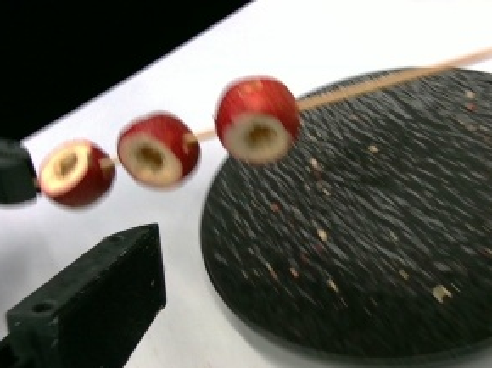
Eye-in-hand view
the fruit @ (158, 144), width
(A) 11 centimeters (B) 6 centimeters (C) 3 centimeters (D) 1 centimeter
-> C
